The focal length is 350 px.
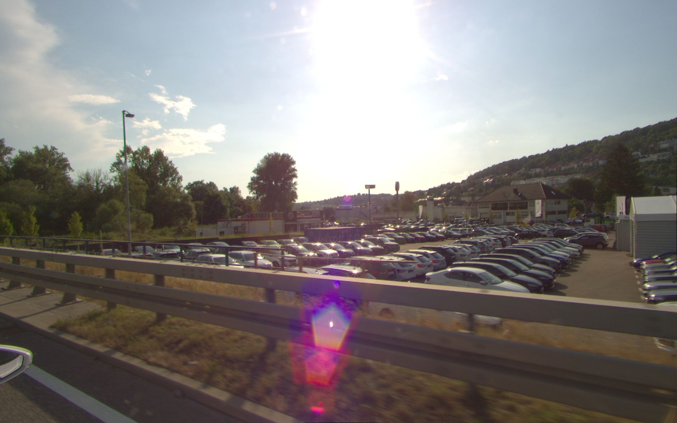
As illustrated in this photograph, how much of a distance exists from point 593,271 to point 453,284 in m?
15.9

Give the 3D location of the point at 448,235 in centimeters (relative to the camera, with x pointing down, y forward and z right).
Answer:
(295, 6101, 1933)

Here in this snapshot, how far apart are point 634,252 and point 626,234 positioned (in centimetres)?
673

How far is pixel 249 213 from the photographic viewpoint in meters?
78.7

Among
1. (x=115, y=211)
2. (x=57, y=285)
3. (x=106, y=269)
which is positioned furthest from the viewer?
(x=115, y=211)

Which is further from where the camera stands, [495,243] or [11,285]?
[495,243]

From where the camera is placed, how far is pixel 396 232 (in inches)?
2288

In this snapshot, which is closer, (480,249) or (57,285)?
(57,285)

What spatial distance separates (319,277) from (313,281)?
0.36m

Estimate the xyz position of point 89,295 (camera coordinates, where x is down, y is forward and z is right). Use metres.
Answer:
(1.06, 4.94, -3.56)

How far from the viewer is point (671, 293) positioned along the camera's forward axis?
43.3 feet

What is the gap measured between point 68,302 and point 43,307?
536mm

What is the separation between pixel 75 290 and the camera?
17.4ft

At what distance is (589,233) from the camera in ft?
139

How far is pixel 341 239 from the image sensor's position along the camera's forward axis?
4244 cm

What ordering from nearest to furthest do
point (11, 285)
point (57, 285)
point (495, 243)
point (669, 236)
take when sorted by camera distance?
point (57, 285) < point (11, 285) < point (669, 236) < point (495, 243)

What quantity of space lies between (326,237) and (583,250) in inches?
1065

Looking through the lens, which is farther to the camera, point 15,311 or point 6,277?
point 6,277

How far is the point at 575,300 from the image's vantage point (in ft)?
53.8

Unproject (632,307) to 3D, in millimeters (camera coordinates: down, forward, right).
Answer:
(3768, 15143, 12850)

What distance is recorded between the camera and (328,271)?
16745 millimetres

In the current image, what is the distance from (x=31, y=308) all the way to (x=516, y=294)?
599 inches

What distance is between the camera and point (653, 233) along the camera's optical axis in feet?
85.2
